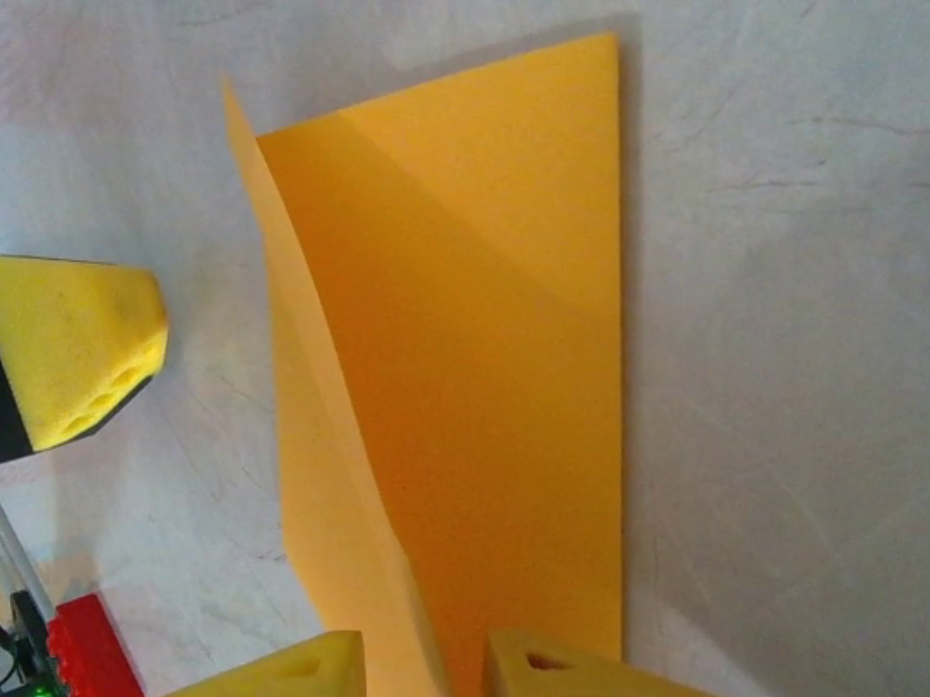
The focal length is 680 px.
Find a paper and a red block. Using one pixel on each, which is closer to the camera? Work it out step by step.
Paper: pixel (441, 226), depth ≈ 11.3 cm
Red block: pixel (95, 668), depth ≈ 31.3 cm
Comparison: 11.3 < 31.3
Answer: paper
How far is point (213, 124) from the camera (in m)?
0.167
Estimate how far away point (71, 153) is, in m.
0.246
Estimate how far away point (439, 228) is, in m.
0.114
